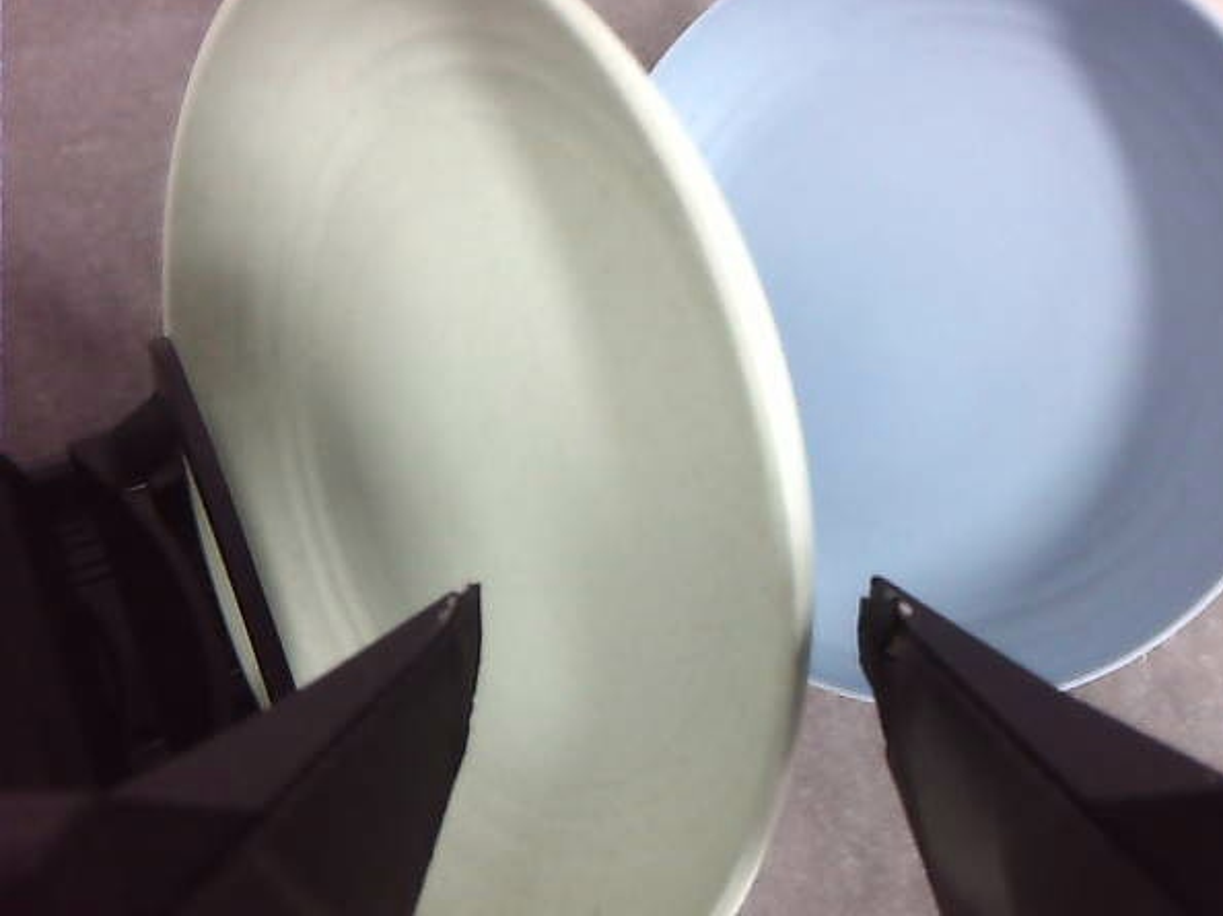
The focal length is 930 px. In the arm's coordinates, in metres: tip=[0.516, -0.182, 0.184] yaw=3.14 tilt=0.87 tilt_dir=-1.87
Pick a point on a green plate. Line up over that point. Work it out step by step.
Green plate: at (456, 340)
Where the gripper would land: (609, 662)
Offset right in the image: about -0.032 m
Offset up in the image: about 0.064 m
Image right, in the arm's axes = (cos(yaw), sin(yaw)) = (cos(3.14), sin(3.14)) = (-1.000, 0.002)
Image up, in the arm's axes = (-sin(yaw), cos(yaw)) = (-0.002, -1.000)
Move = offset right * image right + offset up * image up = -0.032 * (-1.000, 0.002) + 0.064 * (-0.002, -1.000) = (0.032, -0.064) m
New position = tip + move = (0.516, -0.182) + (0.032, -0.064) = (0.548, -0.246) m
Length of the move = sqrt(0.032^2 + (-0.064)^2) = 0.072 m
Lined up before the move (within 0.02 m)? 0.072 >= 0.02, so no
